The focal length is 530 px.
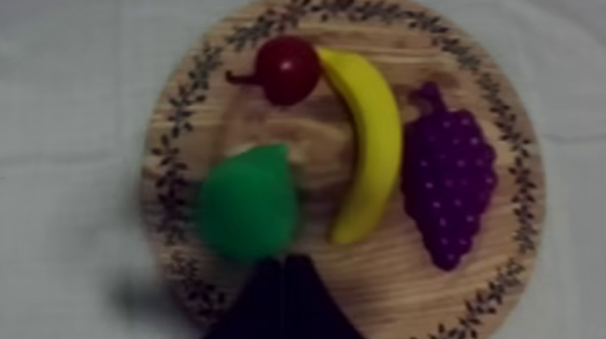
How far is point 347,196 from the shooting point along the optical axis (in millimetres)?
366

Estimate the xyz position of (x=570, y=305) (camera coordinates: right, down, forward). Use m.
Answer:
(0.219, 0.113, 0.381)

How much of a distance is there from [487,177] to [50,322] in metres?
0.316

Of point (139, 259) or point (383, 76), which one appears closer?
point (139, 259)

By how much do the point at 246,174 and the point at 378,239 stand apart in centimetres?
11.3

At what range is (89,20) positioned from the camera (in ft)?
1.209

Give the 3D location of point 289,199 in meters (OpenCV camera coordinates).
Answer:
(-0.008, 0.018, 0.318)

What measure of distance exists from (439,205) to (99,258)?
23.2 centimetres

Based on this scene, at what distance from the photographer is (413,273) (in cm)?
36.3

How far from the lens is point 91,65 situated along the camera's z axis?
0.362 meters

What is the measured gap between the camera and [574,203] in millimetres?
399

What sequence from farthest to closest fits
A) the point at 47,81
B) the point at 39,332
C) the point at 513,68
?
the point at 513,68 > the point at 47,81 > the point at 39,332

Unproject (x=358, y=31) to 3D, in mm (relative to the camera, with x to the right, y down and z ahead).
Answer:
(43, -106, 395)

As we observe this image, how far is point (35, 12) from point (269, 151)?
8.80 inches

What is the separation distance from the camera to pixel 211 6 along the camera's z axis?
0.385m

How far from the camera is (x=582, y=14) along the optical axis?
0.444 m

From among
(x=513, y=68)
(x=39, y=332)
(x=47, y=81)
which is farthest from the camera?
(x=513, y=68)

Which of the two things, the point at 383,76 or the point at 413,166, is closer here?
the point at 413,166

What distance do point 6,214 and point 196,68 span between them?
0.176 meters

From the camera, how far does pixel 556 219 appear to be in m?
0.393

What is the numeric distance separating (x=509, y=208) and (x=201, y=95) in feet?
0.803

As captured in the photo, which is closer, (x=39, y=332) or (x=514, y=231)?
(x=39, y=332)

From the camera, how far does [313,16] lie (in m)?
0.392
